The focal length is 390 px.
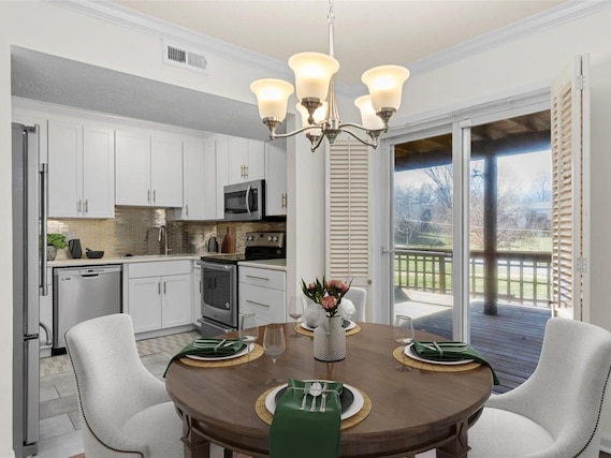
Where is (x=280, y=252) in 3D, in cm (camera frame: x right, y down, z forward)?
(-28, 27, 446)

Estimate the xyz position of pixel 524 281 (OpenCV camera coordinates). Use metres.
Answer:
(1.75, 0.42, 3.05)

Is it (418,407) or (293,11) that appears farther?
(293,11)

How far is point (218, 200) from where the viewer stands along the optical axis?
204 inches

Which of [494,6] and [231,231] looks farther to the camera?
[231,231]

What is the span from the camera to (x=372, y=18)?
7.75 ft

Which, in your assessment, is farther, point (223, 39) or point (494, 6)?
point (223, 39)

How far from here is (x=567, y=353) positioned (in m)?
1.52

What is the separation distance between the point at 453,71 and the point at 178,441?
2933mm

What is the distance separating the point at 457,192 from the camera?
299 cm

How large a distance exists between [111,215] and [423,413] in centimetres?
443

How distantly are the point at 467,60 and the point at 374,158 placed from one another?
3.46ft

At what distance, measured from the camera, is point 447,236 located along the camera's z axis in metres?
3.11

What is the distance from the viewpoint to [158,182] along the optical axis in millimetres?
4957

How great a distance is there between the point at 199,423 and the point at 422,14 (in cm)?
242

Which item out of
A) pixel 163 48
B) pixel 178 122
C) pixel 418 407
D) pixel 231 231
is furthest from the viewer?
pixel 231 231

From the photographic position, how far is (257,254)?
4599 mm

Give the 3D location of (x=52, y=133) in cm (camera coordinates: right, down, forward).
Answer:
(-269, -102, 422)

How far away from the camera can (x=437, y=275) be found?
126 inches

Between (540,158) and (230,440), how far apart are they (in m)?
2.71

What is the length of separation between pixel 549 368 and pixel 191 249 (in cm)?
489

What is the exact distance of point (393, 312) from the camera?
353cm

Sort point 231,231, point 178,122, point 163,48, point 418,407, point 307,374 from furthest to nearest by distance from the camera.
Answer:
point 231,231, point 178,122, point 163,48, point 307,374, point 418,407
